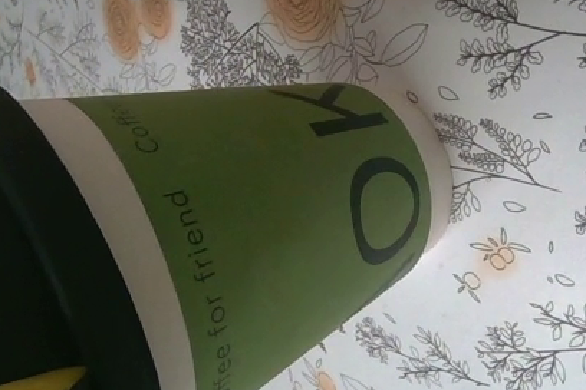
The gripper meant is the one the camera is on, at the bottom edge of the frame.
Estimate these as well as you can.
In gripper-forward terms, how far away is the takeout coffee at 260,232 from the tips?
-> 2.6 centimeters
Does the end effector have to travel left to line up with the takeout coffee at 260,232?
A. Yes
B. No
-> A.
